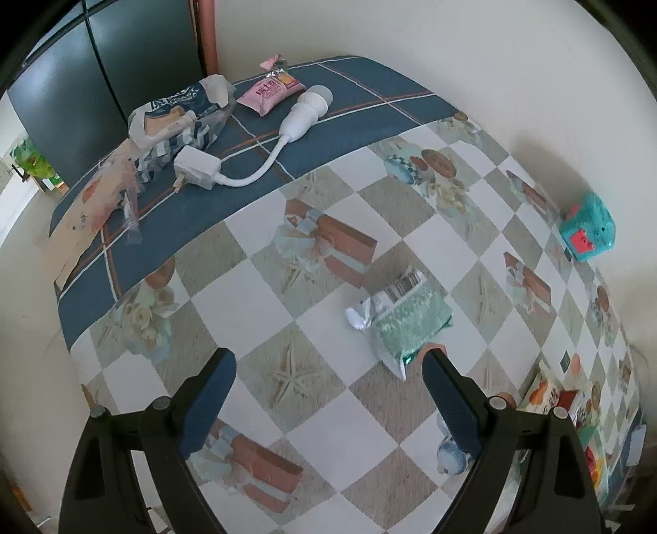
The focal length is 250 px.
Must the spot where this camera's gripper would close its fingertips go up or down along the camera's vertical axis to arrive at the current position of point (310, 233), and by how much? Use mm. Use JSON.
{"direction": "up", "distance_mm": 79}

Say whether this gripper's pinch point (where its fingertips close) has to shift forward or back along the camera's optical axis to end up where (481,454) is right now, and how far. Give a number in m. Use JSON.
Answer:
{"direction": "back", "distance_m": 0.084}

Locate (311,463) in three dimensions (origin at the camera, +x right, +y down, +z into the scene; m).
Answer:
(-0.012, 0.138, 0.156)

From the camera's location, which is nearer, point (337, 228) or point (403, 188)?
point (337, 228)

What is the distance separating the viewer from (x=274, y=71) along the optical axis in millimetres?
276

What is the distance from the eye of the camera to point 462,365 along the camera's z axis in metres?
0.19

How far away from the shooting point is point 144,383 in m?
0.16

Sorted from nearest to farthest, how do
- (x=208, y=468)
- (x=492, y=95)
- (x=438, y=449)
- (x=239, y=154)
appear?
1. (x=208, y=468)
2. (x=438, y=449)
3. (x=239, y=154)
4. (x=492, y=95)

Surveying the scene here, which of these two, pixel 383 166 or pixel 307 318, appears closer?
pixel 307 318

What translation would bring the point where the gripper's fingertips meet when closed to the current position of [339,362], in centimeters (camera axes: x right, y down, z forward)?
(0.9, 2.6, 5.6)

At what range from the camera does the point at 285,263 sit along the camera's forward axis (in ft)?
0.69

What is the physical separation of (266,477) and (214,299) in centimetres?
15.1

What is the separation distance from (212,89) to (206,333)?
0.31m

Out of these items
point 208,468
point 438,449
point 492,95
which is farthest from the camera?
point 492,95

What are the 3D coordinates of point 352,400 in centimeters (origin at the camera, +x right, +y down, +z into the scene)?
(1.9, 8.9, 17.7)

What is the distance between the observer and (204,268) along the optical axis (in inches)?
7.92

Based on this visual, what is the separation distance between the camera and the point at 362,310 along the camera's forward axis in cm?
18.2

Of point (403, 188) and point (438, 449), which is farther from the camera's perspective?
point (403, 188)

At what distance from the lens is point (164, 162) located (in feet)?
0.76

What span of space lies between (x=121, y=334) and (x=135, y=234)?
10.1 cm

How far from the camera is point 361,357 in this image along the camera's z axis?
190 millimetres

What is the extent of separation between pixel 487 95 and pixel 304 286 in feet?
1.50

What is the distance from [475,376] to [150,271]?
1.037 ft

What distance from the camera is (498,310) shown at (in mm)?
214

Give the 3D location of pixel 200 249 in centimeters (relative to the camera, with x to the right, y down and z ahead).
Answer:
(-11.5, -3.0, 20.7)

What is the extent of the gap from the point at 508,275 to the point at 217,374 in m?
0.29

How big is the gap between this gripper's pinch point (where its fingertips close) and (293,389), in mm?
69
